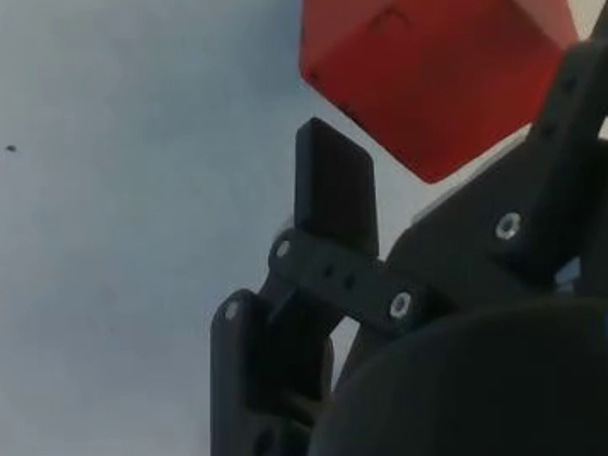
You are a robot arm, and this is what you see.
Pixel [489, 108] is 0.053 m above the table.
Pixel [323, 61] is 0.050 m above the table.
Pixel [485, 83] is 0.052 m above the table.
